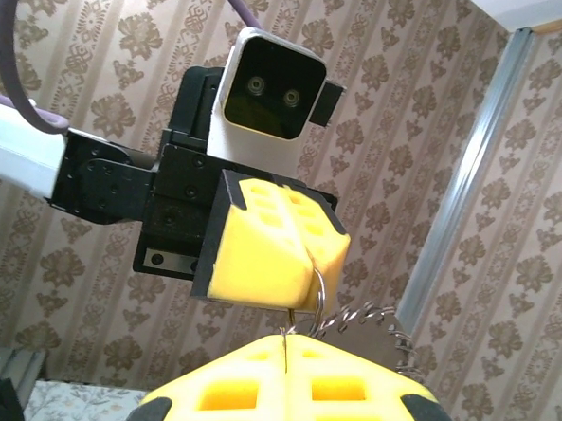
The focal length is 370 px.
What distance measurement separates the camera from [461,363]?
30.01 inches

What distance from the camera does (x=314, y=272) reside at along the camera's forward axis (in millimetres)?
116

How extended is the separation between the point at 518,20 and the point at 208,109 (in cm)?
86.1

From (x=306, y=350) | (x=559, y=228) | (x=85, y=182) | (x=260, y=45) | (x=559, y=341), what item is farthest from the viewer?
(x=559, y=228)

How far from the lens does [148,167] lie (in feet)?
0.878

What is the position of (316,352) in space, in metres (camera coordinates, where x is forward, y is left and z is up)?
(0.080, -0.008, -0.031)

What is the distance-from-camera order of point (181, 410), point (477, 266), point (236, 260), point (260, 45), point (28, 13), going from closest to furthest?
point (181, 410), point (236, 260), point (260, 45), point (28, 13), point (477, 266)

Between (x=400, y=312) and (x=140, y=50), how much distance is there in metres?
0.783

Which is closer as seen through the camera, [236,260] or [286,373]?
[286,373]

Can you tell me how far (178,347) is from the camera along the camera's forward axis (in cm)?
71.9

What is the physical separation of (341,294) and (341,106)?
40.8 cm

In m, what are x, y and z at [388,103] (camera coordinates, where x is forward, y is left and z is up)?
(0.774, -0.224, 0.223)

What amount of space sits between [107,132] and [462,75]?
0.748 m

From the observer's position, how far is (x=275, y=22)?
658 millimetres

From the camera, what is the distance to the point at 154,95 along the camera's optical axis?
0.612 m

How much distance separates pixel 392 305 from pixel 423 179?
310mm

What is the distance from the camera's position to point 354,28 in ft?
2.340

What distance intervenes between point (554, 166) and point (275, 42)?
2.516 feet

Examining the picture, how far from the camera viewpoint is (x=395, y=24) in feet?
2.434

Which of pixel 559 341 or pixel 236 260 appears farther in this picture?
pixel 559 341

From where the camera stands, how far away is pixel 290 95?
174mm

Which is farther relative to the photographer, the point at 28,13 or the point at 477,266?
the point at 477,266

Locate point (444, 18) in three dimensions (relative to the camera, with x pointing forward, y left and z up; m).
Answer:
(0.778, -0.345, 0.406)
